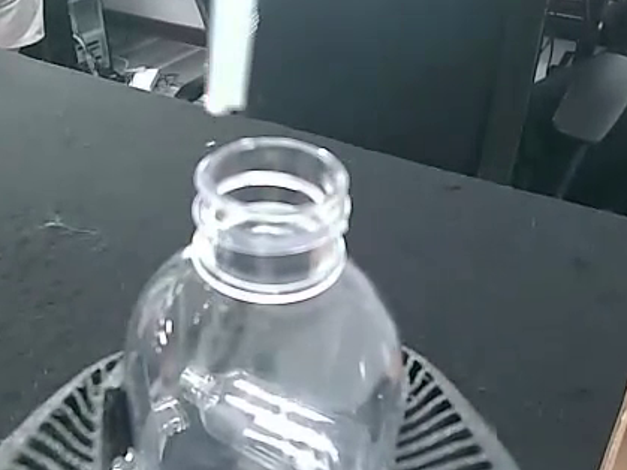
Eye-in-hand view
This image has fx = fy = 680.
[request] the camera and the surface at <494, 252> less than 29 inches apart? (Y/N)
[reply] Y
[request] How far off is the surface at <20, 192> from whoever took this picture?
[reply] 19.2 inches
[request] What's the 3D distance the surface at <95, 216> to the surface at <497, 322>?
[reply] 10.7 inches
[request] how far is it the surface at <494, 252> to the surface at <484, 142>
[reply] 13.5 inches
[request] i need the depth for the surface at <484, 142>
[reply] 29.8 inches
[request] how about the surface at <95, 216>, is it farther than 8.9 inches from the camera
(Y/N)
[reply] Y
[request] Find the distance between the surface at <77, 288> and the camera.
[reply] 15.7 inches
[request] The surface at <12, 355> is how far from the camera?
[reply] 13.9 inches
